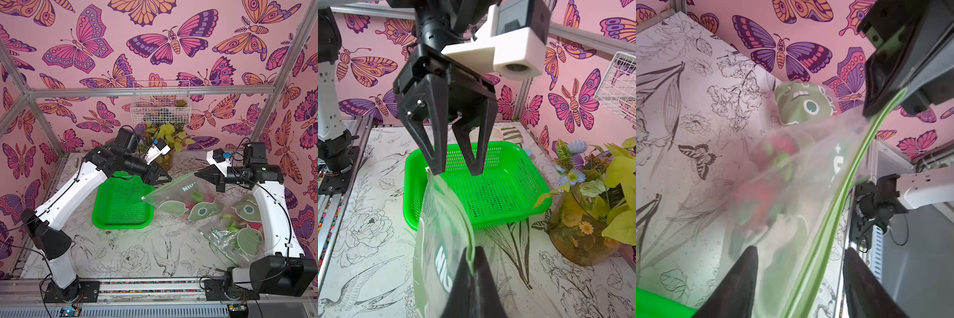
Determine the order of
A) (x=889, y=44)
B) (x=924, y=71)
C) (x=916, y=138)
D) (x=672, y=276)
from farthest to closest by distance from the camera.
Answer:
(x=916, y=138), (x=672, y=276), (x=889, y=44), (x=924, y=71)

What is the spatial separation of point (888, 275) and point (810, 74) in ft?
2.036

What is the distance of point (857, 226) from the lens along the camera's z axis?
502 mm

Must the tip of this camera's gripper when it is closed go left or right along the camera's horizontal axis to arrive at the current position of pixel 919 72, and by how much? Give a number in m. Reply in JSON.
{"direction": "right", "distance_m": 0.080}

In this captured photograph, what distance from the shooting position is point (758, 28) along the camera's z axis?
21.77 inches

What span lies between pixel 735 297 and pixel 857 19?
1.884ft

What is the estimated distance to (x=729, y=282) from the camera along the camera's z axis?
0.213 ft

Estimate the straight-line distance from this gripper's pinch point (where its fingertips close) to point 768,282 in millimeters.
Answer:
64

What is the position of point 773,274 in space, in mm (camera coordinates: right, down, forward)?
(-18, 91, 151)

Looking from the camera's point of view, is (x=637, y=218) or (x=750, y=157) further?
(x=750, y=157)

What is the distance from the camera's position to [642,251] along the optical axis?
31.4 cm

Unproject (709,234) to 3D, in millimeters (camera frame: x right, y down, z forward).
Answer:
(-167, 140, 361)

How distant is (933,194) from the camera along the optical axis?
13.95 inches

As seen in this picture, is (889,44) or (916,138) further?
(916,138)

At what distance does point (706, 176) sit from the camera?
0.400 metres

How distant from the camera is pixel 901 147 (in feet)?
2.341

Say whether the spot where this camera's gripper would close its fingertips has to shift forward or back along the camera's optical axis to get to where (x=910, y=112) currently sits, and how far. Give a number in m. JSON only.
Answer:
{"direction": "forward", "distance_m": 0.080}

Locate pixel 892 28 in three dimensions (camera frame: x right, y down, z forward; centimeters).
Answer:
(8.4, -10.5, 14.8)

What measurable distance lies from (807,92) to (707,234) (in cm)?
38.9

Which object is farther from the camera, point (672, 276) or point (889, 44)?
point (672, 276)

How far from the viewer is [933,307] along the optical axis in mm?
512

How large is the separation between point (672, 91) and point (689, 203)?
0.866ft

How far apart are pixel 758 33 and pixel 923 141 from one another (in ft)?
2.256

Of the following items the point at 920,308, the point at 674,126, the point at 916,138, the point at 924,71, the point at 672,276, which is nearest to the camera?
the point at 924,71

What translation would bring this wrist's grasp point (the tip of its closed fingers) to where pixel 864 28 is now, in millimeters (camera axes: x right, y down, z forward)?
(62, -165, 69)

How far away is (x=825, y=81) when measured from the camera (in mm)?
604

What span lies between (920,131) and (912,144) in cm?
6.8
